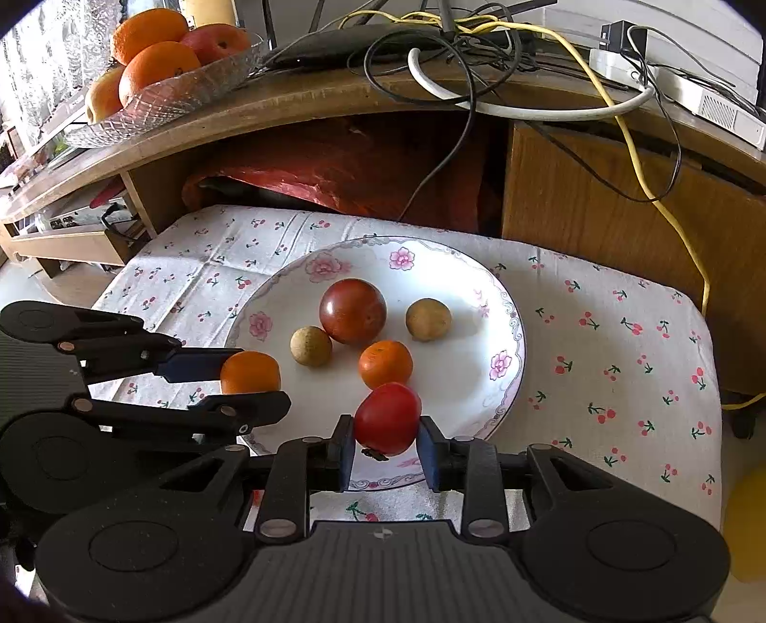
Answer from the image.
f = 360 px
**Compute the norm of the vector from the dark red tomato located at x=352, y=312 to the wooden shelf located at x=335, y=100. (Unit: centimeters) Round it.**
Roughly 15 centimetres

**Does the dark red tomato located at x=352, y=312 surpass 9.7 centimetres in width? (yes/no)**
No

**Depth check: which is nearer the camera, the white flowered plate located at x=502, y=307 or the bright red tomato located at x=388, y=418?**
The bright red tomato

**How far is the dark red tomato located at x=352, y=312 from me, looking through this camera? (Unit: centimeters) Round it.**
Roughly 21 centimetres

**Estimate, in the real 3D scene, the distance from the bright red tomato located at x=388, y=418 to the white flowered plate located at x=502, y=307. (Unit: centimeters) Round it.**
Roughly 11 centimetres

